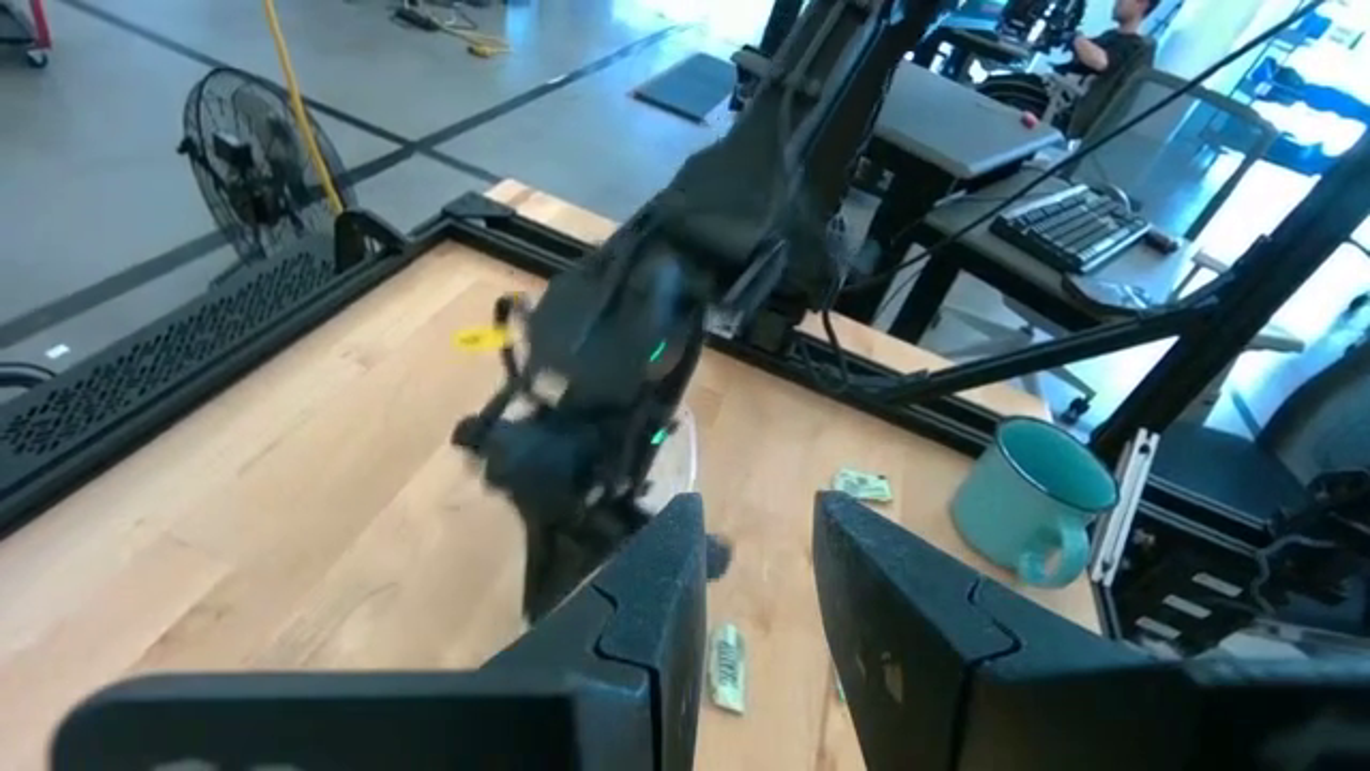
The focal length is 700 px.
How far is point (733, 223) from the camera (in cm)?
35.6
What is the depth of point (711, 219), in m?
0.358
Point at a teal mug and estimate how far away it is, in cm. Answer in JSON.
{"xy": [1039, 485], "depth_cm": 55.3}
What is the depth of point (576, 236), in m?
0.810
